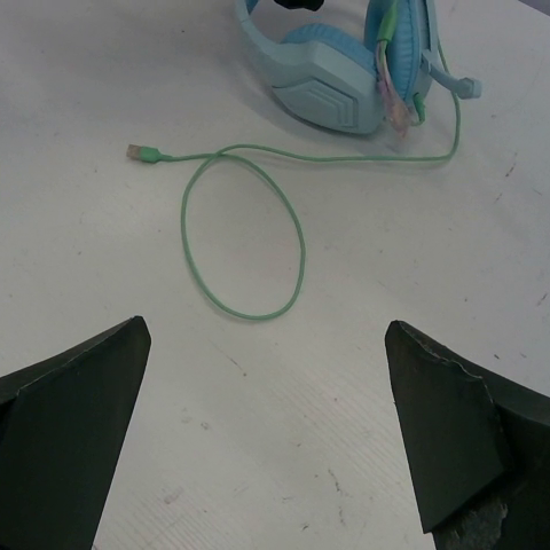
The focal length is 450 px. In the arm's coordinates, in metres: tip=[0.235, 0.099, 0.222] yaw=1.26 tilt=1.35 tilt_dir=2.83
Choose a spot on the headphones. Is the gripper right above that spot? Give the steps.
Headphones: at (322, 73)
Where the gripper would land: (275, 427)
Gap right in the image ≈ 0.036 m
Gap up in the image ≈ 0.271 m
Image right, in the arm's axes = (cos(yaw), sin(yaw)) = (cos(1.26), sin(1.26)) = (0.306, 0.952)
Image up, in the arm's axes = (-sin(yaw), cos(yaw)) = (-0.952, 0.306)
Move = gap right · image right + gap up · image up = 0.036 · (0.306, 0.952) + 0.271 · (-0.952, 0.306) = (-0.247, 0.117) m
Target = tip + move = (0.235, 0.099) + (-0.247, 0.117) = (-0.012, 0.216) m
Distance to move = √((-0.247)² + 0.117²) = 0.273 m
Lined up (within 0.02 m)? 0.273 ≥ 0.02, so no
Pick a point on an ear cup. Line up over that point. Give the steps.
Ear cup: at (322, 33)
Where the gripper would land: (275, 427)
Gap right in the image ≈ 0.035 m
Gap up in the image ≈ 0.303 m
Image right, in the arm's axes = (cos(yaw), sin(yaw)) = (cos(1.26), sin(1.26)) = (0.306, 0.952)
Image up, in the arm's axes = (-sin(yaw), cos(yaw)) = (-0.952, 0.306)
Move = gap right · image right + gap up · image up = 0.035 · (0.306, 0.952) + 0.303 · (-0.952, 0.306) = (-0.278, 0.126) m
Target = tip + move = (0.235, 0.099) + (-0.278, 0.126) = (-0.043, 0.225) m
Distance to move = √((-0.278)² + 0.126²) = 0.305 m
Lined up to begin with (within 0.02 m)? 0.305 ≥ 0.02, so no
